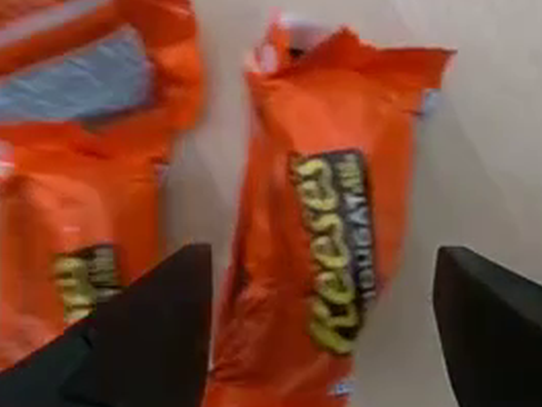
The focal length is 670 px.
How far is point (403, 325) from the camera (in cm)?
12.6
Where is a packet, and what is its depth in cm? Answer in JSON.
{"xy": [339, 95], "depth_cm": 11.0}
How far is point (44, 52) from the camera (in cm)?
11.7
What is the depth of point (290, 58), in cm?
11.4
